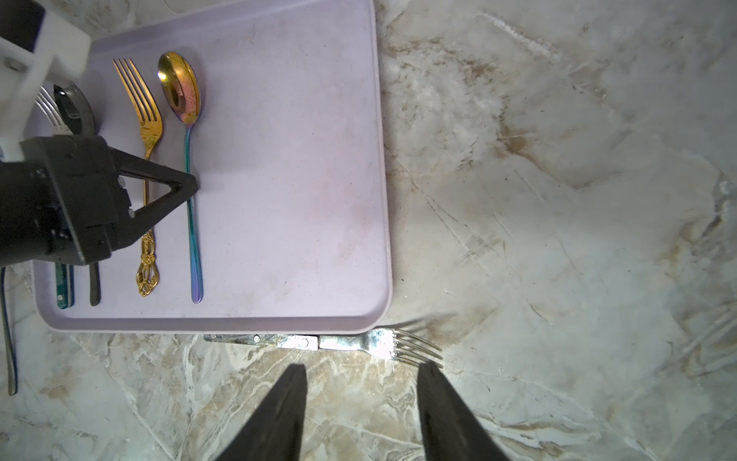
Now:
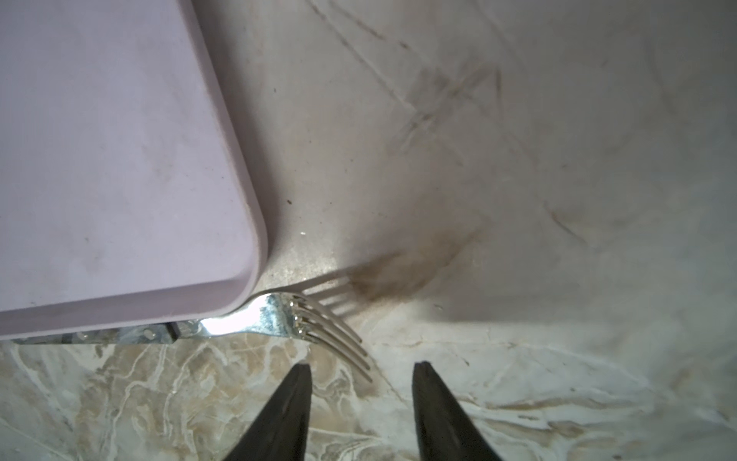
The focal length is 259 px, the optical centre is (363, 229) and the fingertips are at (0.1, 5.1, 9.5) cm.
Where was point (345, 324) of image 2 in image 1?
[422, 351]
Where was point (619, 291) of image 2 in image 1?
[567, 351]
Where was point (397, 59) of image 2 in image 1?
[462, 229]
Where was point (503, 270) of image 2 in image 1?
[508, 331]
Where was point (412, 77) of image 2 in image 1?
[468, 237]
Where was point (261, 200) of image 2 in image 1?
[393, 275]
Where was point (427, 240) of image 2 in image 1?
[470, 309]
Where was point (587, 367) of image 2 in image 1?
[557, 400]
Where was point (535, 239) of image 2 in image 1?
[523, 316]
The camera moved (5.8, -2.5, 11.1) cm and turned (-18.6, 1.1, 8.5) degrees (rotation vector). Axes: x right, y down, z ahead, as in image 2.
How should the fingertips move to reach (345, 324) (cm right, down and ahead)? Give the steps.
In image 1: (422, 351)
Lens distortion: small
With the camera's turn undone = (422, 351) rotated by (18.6, -1.1, -8.5) degrees = (422, 251)
Parallax in x = 422 - 345 = 77 px
Pixels from centre = 422 - 363 = 59 px
Depth = (focal length * move right - pixels from centre * move ahead) / parallax = (259 * 5.8 - 59 * 11.1) / 77 = (1502.2 - 654.9) / 77 = 847.3 / 77 = 11.0 cm
Right of the camera ≈ -0.7 cm
Down from the camera ≈ 3.8 cm
Offset = (right, down, depth) - fingertips = (-0.7, 3.8, 11.0) - (0.1, 5.1, 9.5) = (-0.8, -1.3, 1.5) cm
Would closing now pinch that exact spot? no
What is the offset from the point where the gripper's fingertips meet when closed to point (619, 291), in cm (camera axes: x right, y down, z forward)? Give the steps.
In image 1: (567, 351)
Lens distortion: small
With the camera's turn undone = (567, 351) rotated by (18.6, -1.1, -8.5) degrees = (553, 231)
Parallax in x = 553 - 619 = -66 px
Pixels from centre = 553 - 363 = 190 px
Depth = (focal length * move right - pixels from centre * move ahead) / parallax = (259 * 5.8 - 190 * 11.1) / (-66) = (1502.2 - 2109) / (-66) = -606.8 / (-66) = 9.2 cm
Right of the camera = (x - centre x) * depth / focal length = (619 - 363) * 9.2 / 259 = 9.1 cm
Down from the camera = (y - centre y) * depth / focal length = (291 - 229) * 9.2 / 259 = 2.2 cm
Offset = (right, down, depth) - fingertips = (9.1, 2.2, 9.2) - (0.1, 5.1, 9.5) = (9.0, -2.9, -0.3) cm
Would closing now pinch that exact spot? no
